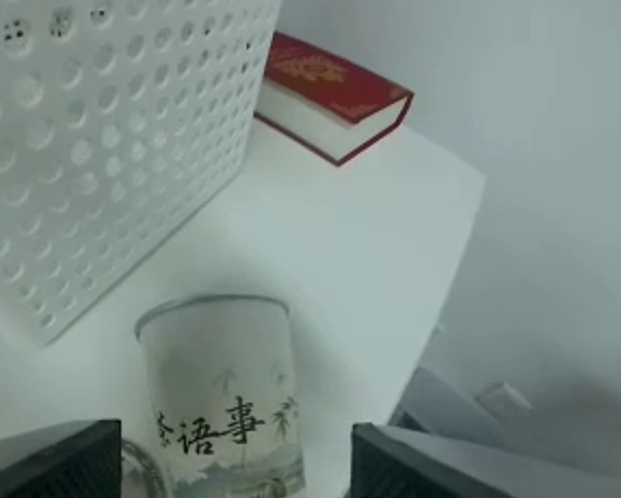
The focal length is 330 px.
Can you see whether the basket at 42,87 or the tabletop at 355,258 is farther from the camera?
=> tabletop
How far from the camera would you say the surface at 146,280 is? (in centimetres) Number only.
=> 18.7
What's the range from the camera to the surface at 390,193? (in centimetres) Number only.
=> 33.4
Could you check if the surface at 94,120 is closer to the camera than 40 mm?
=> no
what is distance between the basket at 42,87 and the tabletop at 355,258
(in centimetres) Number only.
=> 22.7
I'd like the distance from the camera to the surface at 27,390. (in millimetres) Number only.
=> 120
